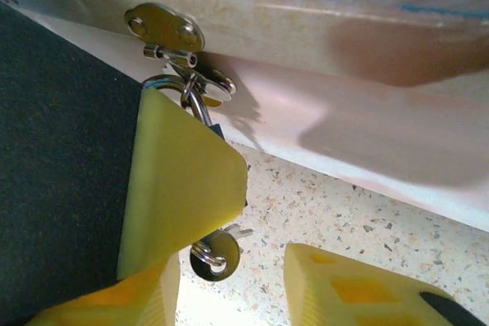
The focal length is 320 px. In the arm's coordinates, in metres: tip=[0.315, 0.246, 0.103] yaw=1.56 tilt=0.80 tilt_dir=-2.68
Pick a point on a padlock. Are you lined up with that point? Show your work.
Padlock: pixel (194, 103)
Going straight down, the gripper lands at: (302, 239)
Error right in the picture ≈ -0.011 m
Error up in the picture ≈ 0.047 m
Picture right, in the arm's axes = (cos(yaw), sin(yaw)) = (cos(1.56), sin(1.56)) = (0.011, 1.000)
Picture up, in the arm's axes = (-sin(yaw), cos(yaw)) = (-1.000, 0.011)
Move = error right * picture right + error up * picture up = -0.011 * (0.011, 1.000) + 0.047 * (-1.000, 0.011) = (-0.047, -0.010) m
New position = tip + move = (0.315, 0.246) + (-0.047, -0.010) = (0.268, 0.236) m
Length of the move = sqrt((-0.047)^2 + (-0.010)^2) = 0.048 m
Lined up (within 0.02 m)? 0.048 >= 0.02, so no
